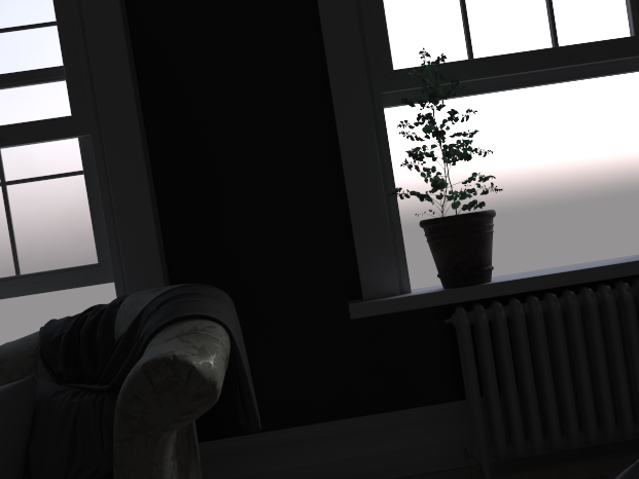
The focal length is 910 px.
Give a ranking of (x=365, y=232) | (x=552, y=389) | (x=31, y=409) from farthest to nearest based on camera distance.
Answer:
(x=365, y=232) > (x=552, y=389) > (x=31, y=409)

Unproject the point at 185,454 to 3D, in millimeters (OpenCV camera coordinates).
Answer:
(-464, 751, 3205)

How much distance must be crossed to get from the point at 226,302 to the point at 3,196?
1.66 m

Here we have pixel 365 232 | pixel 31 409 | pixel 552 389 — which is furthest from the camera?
pixel 365 232

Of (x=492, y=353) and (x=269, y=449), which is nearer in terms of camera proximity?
(x=492, y=353)

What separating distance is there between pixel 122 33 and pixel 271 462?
2.20 m

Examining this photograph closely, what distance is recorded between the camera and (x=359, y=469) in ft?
14.8

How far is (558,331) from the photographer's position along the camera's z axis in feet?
13.6

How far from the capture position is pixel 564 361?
4.15 meters

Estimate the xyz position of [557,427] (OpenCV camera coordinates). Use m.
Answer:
(1.10, 0.87, 4.15)

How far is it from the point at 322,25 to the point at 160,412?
7.42ft

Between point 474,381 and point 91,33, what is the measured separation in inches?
96.4

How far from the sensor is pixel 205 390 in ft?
9.50

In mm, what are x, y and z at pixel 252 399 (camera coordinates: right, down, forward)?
(-236, 570, 3262)

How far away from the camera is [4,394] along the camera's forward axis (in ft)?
11.7

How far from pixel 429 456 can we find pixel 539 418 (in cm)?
64

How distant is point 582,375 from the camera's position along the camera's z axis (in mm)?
4160

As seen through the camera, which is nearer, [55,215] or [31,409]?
[31,409]

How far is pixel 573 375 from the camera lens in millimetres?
4342

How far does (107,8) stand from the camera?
4454 mm

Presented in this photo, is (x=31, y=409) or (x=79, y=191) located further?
(x=79, y=191)

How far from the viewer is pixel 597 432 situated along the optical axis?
164 inches

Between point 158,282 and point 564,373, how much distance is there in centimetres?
197
